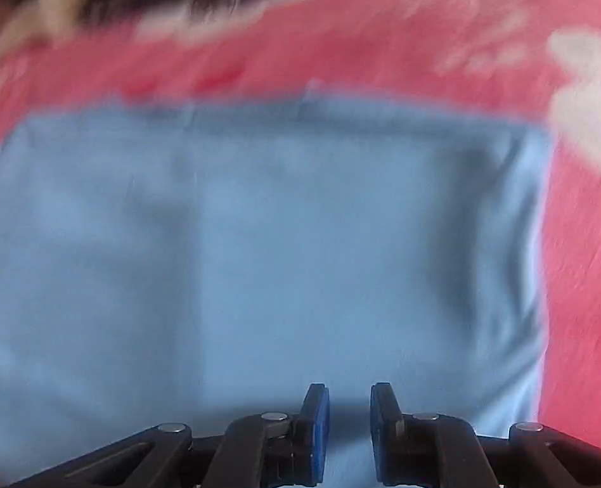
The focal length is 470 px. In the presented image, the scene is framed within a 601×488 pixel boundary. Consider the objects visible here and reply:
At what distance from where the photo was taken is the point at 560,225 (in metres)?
0.20

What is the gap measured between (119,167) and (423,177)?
0.20 meters

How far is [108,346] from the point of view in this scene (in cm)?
21.0

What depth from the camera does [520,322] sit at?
0.17 m

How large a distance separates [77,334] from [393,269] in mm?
160

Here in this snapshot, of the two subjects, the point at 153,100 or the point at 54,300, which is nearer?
the point at 54,300

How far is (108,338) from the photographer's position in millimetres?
214

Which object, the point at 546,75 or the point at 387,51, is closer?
the point at 546,75

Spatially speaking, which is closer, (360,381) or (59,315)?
(360,381)

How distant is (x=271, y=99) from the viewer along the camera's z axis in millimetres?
309

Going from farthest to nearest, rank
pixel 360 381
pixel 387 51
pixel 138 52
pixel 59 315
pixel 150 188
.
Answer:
pixel 138 52, pixel 387 51, pixel 150 188, pixel 59 315, pixel 360 381

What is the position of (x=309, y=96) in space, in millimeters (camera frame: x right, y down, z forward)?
(4, -94, 293)

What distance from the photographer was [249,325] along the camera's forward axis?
0.19 meters

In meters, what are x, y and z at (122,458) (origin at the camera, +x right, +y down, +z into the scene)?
(-0.032, 0.036, 0.073)

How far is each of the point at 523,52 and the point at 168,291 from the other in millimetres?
299

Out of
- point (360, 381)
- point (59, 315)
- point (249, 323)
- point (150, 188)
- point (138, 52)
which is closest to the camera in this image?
point (360, 381)

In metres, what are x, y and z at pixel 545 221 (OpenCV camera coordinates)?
(0.116, -0.013, 0.206)

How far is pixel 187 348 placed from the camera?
0.636ft

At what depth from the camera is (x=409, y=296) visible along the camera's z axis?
0.18 metres

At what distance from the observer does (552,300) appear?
0.18 m

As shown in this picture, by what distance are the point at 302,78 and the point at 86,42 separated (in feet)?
1.23

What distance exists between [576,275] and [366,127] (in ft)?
0.46

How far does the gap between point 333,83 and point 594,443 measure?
0.28 metres
